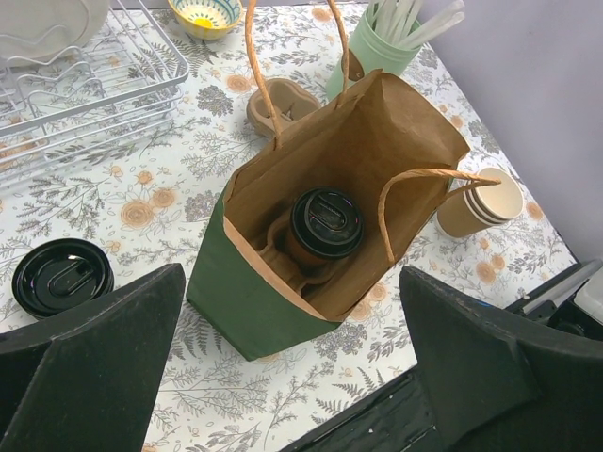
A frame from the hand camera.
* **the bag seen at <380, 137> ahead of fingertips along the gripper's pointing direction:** 22.8 centimetres
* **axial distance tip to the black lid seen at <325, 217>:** 19.5 centimetres
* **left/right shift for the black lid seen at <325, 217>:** 3.5 centimetres right
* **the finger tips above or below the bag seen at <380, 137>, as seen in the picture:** below
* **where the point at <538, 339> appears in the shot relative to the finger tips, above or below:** below
